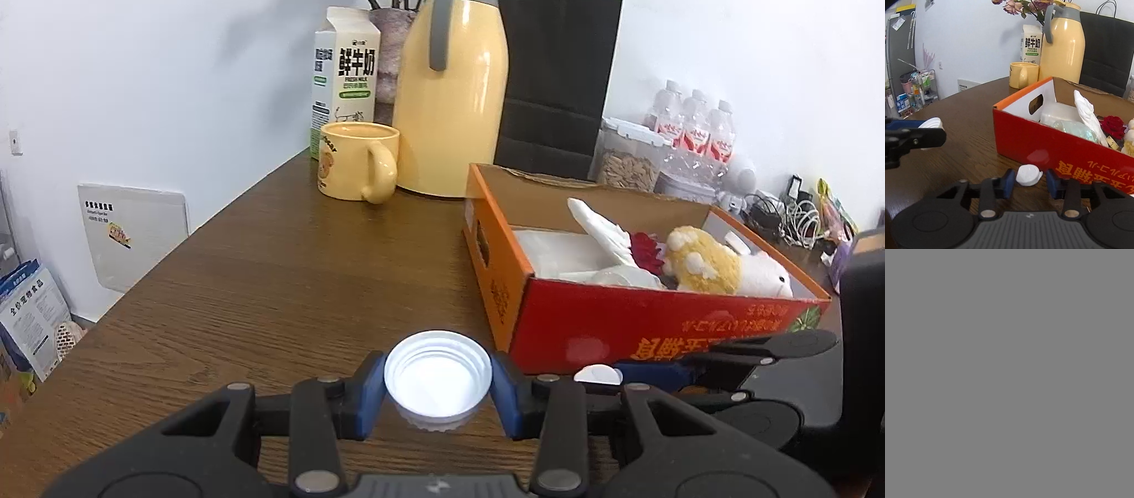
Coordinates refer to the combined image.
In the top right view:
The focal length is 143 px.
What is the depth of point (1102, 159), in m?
0.126
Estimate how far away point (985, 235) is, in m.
0.041
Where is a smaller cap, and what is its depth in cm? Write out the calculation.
Location: (1028, 174)
Opposite edges: (1017, 171), (1040, 179)
Apparent span = sqrt((1040 - 1017)**2 + (179 - 171)**2) = 24 px
Physical span ~ 2.9 cm
Distance = focal length * physical span / apparent span = 143 * 2.9 / 24 = 17.3 cm
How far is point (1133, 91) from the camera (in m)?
0.382
